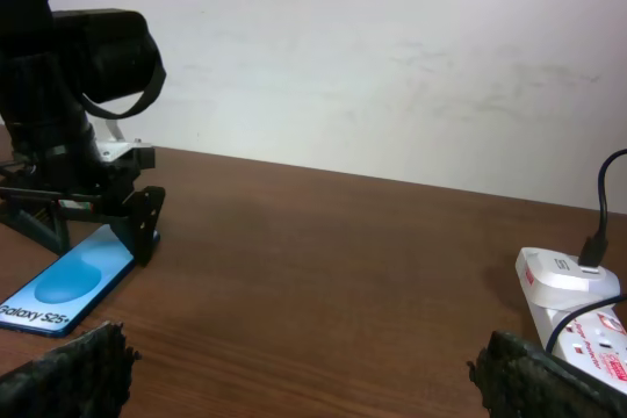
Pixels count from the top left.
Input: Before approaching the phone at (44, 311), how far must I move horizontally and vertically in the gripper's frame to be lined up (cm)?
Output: 22.6 centimeters to the left / 14.1 centimeters down
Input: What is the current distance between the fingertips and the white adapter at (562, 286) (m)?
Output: 0.312 meters
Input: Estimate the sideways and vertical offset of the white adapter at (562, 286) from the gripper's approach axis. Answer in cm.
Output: 21.5 centimeters to the right / 12.1 centimeters down
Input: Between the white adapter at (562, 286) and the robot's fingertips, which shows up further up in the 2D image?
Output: the white adapter at (562, 286)
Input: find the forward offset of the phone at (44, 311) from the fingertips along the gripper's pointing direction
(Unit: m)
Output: 0.179 meters
